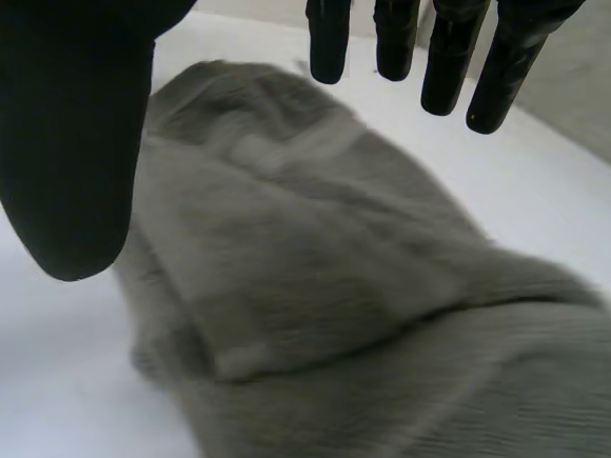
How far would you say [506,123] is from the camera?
26.32 inches

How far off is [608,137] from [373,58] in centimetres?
41.1

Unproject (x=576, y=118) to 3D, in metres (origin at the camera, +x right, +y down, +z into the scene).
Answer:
(0.435, -0.177, 0.651)

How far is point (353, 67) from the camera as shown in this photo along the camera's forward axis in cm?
72.8

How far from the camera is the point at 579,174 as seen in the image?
58.2 centimetres

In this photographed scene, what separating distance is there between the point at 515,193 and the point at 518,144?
0.465ft

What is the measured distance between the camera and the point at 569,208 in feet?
1.69

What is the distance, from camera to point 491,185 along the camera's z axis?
0.52 meters

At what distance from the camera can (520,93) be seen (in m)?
0.72

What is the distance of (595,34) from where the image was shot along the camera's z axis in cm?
61.4

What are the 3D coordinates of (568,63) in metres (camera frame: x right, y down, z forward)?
(0.422, -0.266, 0.652)

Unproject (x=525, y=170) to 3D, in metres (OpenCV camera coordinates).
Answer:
(0.305, -0.082, 0.567)

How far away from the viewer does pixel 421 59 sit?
82.4 centimetres

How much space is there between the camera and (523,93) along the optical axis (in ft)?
2.35
